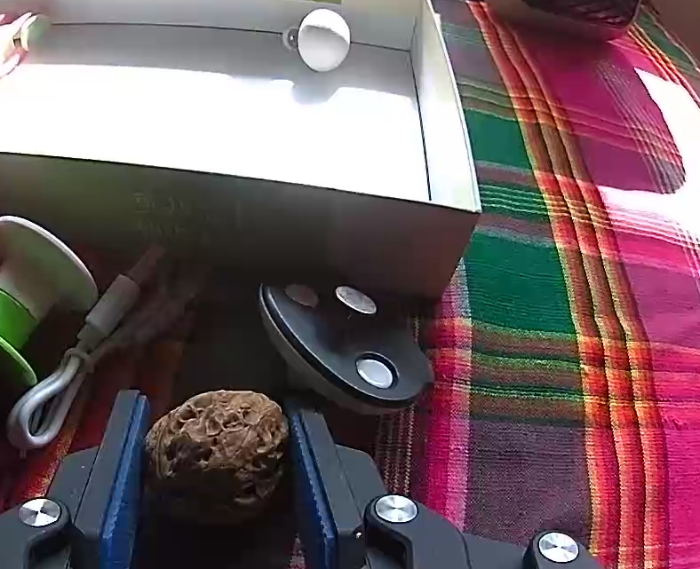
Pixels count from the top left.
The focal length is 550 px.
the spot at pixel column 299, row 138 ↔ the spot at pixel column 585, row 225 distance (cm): 11
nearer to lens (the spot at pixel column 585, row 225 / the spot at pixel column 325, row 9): spot at pixel column 585, row 225
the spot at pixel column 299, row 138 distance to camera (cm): 19
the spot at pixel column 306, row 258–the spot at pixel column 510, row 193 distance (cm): 9
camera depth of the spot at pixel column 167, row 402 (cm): 13
